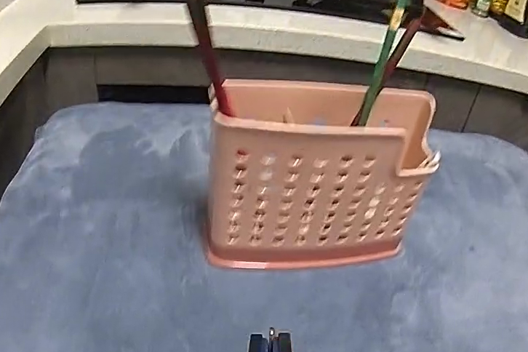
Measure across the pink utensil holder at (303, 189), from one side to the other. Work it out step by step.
True size ≈ 16.0 cm
Opposite edges: (319, 266), (327, 84)
Apparent size = sqrt((327 - 319)^2 + (266 - 84)^2) = 182 px
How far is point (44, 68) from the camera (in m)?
0.665
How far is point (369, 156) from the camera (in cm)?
32.5
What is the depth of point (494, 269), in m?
0.431
